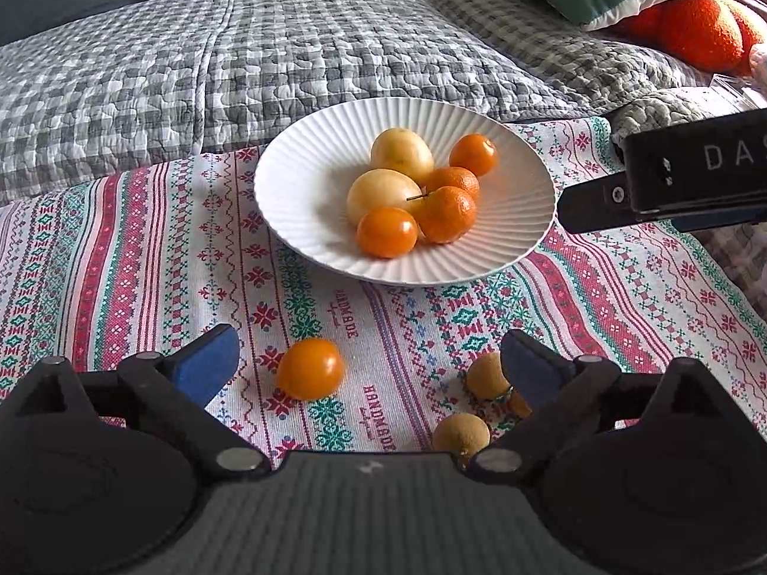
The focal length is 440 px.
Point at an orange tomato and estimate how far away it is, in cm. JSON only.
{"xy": [312, 366], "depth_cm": 21.2}
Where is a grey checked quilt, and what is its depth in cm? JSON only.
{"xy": [214, 67], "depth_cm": 39.0}
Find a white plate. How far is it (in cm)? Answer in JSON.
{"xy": [306, 171], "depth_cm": 32.3}
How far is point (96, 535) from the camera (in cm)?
3.8
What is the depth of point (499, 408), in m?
0.22
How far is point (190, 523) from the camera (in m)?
0.04
